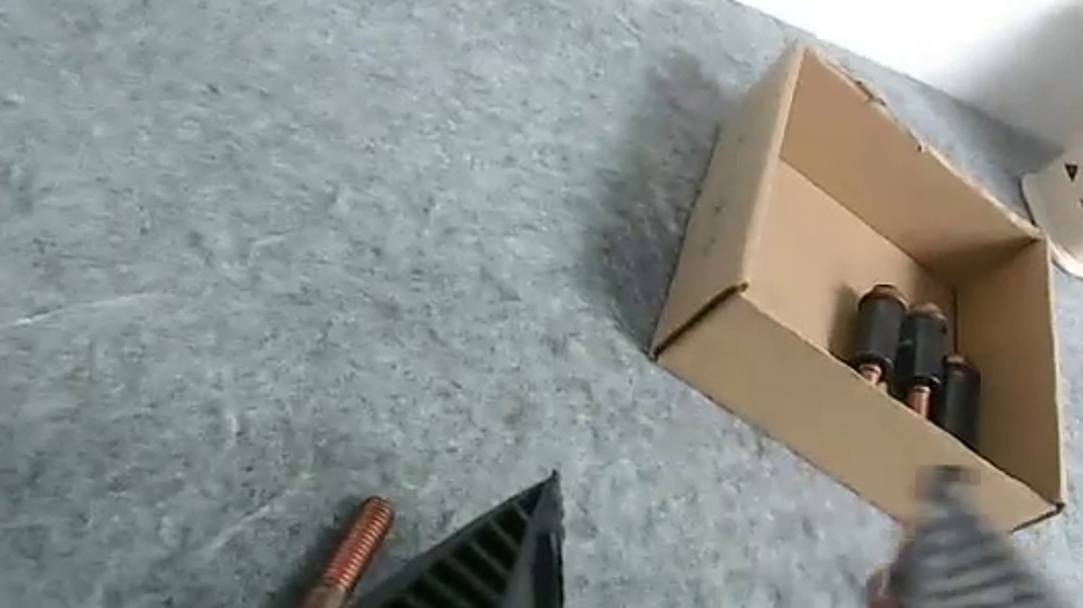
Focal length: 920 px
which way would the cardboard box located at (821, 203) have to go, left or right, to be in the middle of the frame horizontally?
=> Left
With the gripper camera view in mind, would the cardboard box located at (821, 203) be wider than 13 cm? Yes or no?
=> Yes
